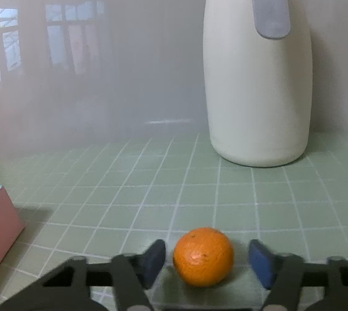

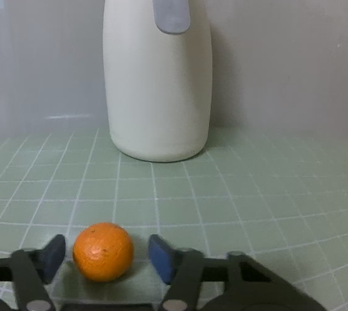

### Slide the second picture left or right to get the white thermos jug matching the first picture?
right

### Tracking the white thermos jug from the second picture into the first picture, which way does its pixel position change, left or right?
right

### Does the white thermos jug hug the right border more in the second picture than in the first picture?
no

